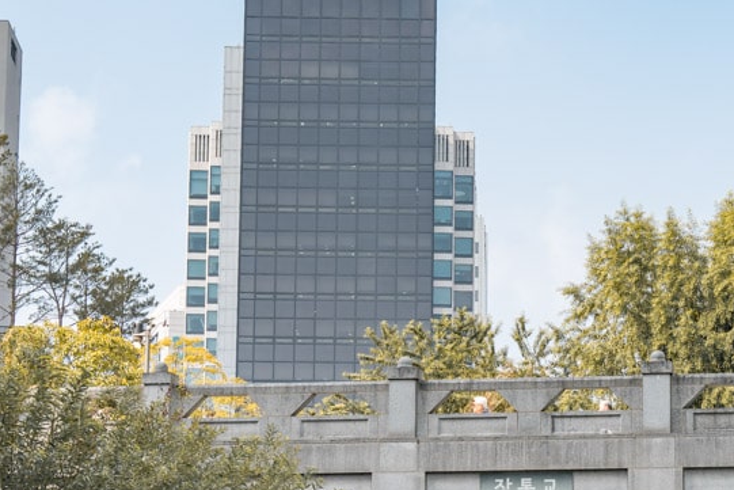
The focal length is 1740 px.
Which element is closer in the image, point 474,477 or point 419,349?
point 474,477

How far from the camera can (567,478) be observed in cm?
2571

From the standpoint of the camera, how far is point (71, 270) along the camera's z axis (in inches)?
2948

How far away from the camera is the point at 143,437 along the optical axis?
20245 millimetres

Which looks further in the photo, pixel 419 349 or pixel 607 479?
pixel 419 349

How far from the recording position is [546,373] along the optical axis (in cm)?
4758

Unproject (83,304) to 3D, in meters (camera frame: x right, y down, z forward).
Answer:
(-12.48, 2.67, 78.64)

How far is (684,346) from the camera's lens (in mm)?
34135

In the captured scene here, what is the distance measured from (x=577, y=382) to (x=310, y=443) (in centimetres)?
420

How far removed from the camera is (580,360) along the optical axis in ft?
121

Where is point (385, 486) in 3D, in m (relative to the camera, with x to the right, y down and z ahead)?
(0.28, 3.65, 26.31)

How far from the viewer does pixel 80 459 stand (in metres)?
19.4

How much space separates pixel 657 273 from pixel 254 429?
11.9 meters

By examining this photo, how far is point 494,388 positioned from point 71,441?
8563mm

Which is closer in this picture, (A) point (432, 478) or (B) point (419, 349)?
(A) point (432, 478)

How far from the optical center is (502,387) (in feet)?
85.5

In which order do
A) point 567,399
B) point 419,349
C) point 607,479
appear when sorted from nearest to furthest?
point 607,479, point 567,399, point 419,349

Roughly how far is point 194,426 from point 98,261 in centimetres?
5472

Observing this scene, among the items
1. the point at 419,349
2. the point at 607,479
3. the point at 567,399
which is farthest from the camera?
the point at 419,349

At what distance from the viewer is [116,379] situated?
1379 inches

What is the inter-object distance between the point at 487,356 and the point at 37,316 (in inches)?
1115

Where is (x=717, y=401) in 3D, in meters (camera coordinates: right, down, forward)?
(6.60, 2.94, 32.46)

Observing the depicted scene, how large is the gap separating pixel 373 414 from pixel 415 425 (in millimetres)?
1026
